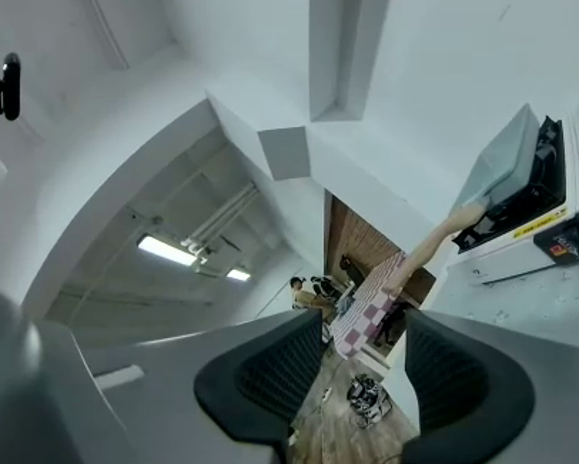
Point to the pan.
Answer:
[506,167]

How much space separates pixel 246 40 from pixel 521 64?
989 mm

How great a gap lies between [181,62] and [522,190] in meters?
2.022

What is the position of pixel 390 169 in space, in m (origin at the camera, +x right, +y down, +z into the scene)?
(0.368, -0.235, 0.713)

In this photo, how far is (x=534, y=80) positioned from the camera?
0.200 metres

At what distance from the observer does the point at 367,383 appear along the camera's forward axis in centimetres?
169.4

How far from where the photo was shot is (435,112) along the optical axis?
1.655ft

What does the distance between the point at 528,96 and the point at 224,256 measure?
14.788 ft

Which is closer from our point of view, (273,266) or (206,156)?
(206,156)

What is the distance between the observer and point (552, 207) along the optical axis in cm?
10.4

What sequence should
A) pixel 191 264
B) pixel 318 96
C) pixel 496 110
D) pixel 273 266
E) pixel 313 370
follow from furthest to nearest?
pixel 273 266, pixel 191 264, pixel 318 96, pixel 496 110, pixel 313 370

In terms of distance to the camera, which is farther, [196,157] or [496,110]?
[196,157]

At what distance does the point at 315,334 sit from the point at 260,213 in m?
4.146

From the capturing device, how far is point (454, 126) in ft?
1.586

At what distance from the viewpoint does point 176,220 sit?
3.040 meters

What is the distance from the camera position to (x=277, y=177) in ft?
3.942

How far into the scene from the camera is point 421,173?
2.244 ft

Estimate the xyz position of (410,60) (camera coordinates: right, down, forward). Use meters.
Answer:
(0.324, -0.513, 0.445)
